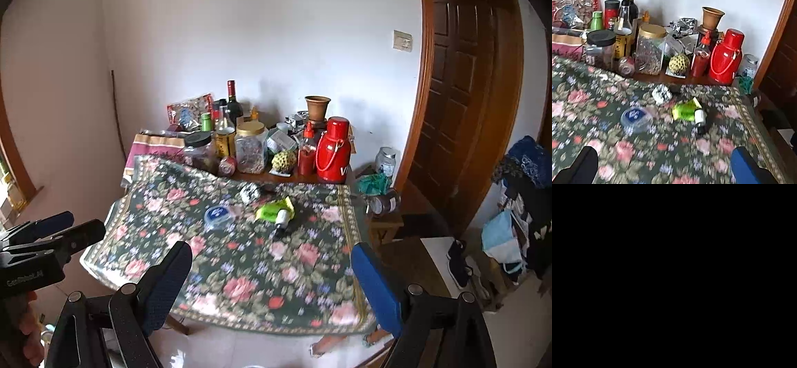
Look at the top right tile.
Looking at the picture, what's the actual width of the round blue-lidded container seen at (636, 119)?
7.8cm

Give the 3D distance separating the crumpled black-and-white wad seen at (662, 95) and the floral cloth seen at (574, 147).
27.5cm

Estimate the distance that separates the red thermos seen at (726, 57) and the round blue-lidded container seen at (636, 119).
35.9cm

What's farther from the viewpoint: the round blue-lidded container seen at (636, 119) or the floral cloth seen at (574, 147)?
The round blue-lidded container

